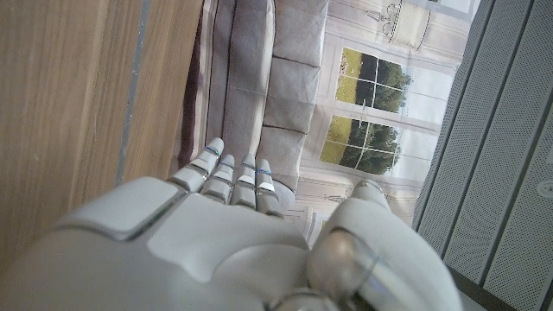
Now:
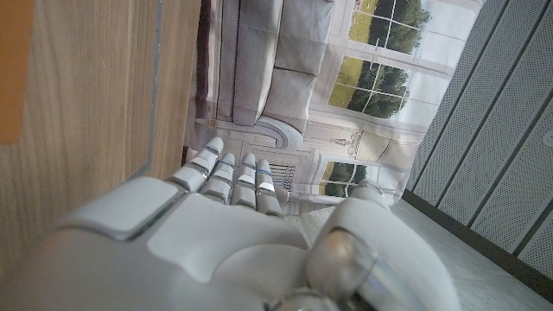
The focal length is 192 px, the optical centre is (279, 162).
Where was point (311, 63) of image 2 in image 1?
[300, 122]
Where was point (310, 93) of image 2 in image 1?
[301, 150]
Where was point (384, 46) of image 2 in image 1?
[371, 106]
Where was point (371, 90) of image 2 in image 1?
[363, 147]
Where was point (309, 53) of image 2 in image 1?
[298, 113]
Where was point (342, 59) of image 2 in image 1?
[331, 118]
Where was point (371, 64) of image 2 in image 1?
[361, 122]
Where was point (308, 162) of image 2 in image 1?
[301, 222]
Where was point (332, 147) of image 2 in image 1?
[326, 204]
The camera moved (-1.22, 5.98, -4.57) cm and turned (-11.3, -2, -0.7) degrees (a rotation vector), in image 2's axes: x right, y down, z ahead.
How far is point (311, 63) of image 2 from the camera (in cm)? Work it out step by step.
Same point in image 1: (300, 122)
Lens distortion: small, but non-square pixels can throw off triangulation
Depth ≈ 62.3 cm
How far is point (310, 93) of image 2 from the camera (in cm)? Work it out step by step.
Same point in image 1: (301, 150)
Lens distortion: small, but non-square pixels can throw off triangulation
Depth ≈ 67.6 cm
